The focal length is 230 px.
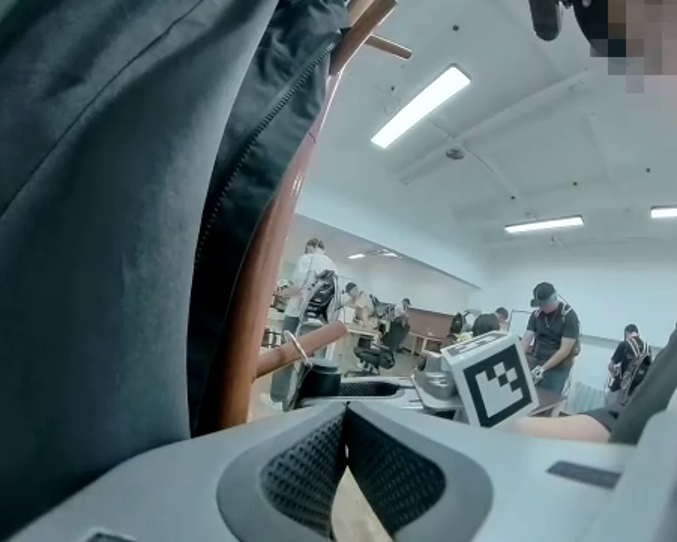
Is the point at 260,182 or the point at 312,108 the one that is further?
the point at 312,108

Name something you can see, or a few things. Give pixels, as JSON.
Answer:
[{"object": "coat", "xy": [54, 212]}]

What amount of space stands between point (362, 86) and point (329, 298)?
8.151ft

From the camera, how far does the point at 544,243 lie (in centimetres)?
365.1

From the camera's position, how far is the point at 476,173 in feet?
10.34

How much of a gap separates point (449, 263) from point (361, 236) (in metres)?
2.04

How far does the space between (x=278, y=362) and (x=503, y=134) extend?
3.51m

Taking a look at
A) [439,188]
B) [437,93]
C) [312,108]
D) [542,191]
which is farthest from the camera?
[439,188]

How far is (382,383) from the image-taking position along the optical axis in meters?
0.22

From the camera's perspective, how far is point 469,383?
0.14 m

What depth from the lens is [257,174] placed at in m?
0.13

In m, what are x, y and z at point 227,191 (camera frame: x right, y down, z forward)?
(-0.063, -0.046, 0.120)

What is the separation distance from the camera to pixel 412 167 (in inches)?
137.10

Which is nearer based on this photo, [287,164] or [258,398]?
[287,164]

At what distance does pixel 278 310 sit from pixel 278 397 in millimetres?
861

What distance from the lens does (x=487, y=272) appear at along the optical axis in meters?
4.73

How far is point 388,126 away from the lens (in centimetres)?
209.9

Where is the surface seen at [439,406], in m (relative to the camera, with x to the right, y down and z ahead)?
(0.074, 0.098, 0.141)
